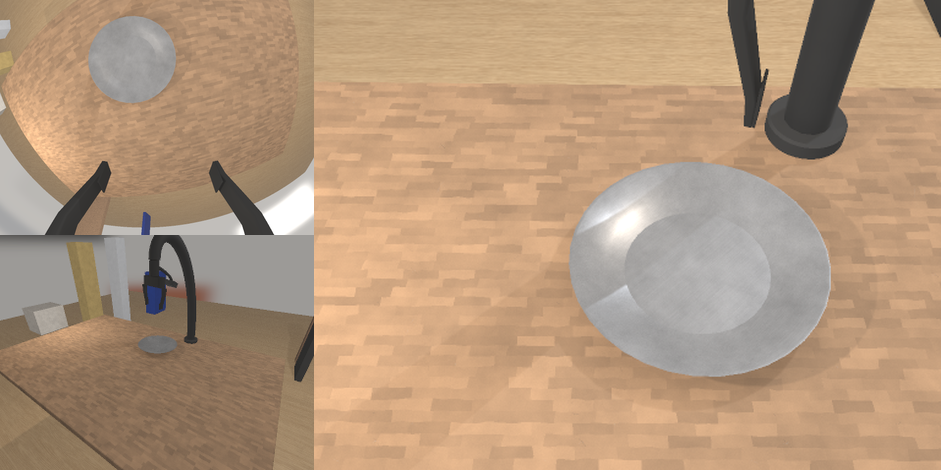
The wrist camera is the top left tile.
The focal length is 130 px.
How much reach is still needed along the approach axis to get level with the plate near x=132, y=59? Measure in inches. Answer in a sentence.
The gripper's remaining advance to be level with the plate near x=132, y=59 is 11.1 in.
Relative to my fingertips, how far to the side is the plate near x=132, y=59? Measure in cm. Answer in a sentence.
The TCP must translate sideways to align with the plate near x=132, y=59, by 7.7 cm to the left.
